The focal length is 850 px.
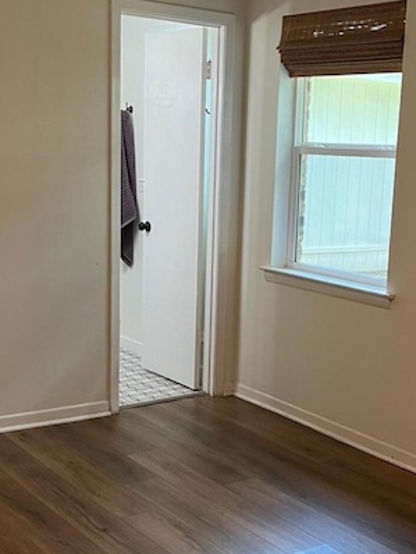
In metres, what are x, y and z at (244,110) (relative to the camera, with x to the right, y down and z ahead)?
(0.20, -0.88, 4.60)

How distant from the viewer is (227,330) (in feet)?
15.6

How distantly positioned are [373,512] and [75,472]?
126cm

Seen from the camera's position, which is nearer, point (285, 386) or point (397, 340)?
point (397, 340)

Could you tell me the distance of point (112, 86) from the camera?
4190 millimetres

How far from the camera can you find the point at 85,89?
4.12 metres

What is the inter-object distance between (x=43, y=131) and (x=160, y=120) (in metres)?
1.17

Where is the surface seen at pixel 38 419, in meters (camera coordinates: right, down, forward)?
(-0.83, 0.70, 4.20)

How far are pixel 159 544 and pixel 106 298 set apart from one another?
1.64 meters

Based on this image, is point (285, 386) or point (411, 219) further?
point (285, 386)

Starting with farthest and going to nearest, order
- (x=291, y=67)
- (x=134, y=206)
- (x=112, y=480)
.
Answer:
(x=134, y=206) > (x=291, y=67) > (x=112, y=480)

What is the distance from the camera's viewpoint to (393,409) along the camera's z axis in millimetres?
3783

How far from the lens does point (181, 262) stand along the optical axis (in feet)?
16.3

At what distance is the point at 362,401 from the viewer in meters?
3.94

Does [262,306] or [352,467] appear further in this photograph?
[262,306]

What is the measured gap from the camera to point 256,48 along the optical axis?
447cm

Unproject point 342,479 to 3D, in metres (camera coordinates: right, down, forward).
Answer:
(0.58, 0.87, 3.60)

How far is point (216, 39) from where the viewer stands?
15.0 feet

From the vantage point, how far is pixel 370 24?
3760 mm

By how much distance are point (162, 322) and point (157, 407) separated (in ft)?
2.40

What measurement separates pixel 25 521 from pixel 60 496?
244 millimetres

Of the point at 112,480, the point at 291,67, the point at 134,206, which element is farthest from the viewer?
the point at 134,206

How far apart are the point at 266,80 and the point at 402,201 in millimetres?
1133
